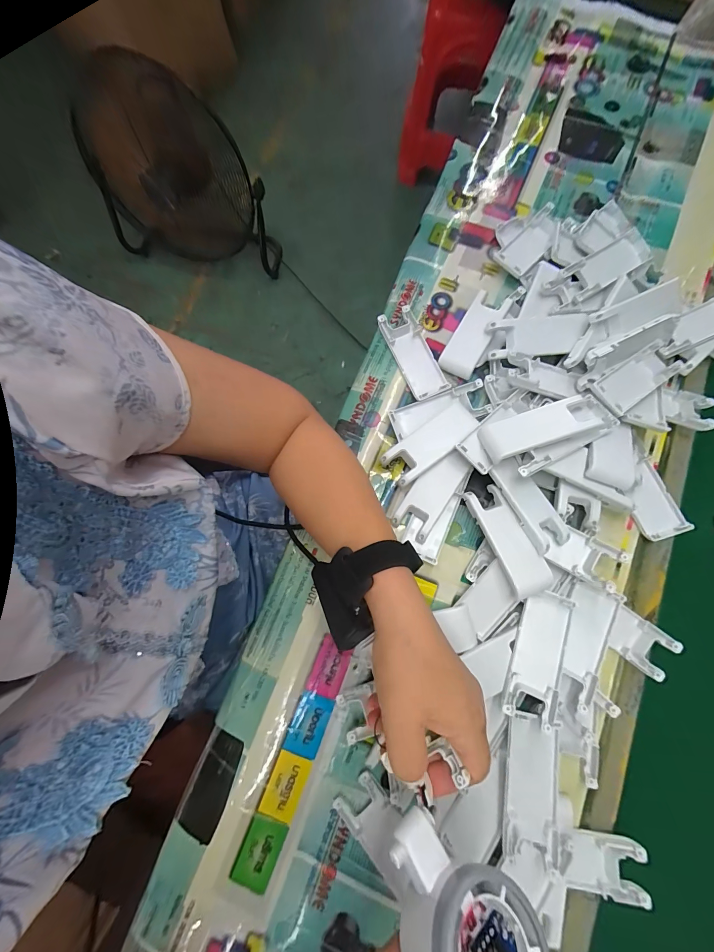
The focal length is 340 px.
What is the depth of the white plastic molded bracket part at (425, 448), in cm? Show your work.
Edges: (400, 482), (477, 421)
Physical span ≈ 9.9 cm
Span in pixels = √((477 − 400)² + (482 − 421)²) = 98 px
Distance = focal length × physical span ÷ span in pixels = 340 × 9.9 ÷ 98 = 34.3 cm
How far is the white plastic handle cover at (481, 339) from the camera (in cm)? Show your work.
Edges: (520, 286), (463, 380)
Physical span ≈ 11.9 cm
Span in pixels = √((520 − 463)² + (380 − 286)²) = 110 px
Distance = focal length × physical span ÷ span in pixels = 340 × 11.9 ÷ 110 = 36.8 cm
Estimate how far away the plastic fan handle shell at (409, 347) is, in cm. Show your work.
Edges: (383, 314), (426, 397)
Physical span ≈ 10.3 cm
Span in pixels = √((426 − 383)² + (397 − 314)²) = 93 px
Distance = focal length × physical span ÷ span in pixels = 340 × 10.3 ÷ 93 = 37.7 cm
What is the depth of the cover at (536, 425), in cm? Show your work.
Edges: (483, 448), (603, 407)
Physical span ≈ 11.7 cm
Span in pixels = √((603 − 483)² + (448 − 407)²) = 127 px
Distance = focal length × physical span ÷ span in pixels = 340 × 11.7 ÷ 127 = 31.3 cm
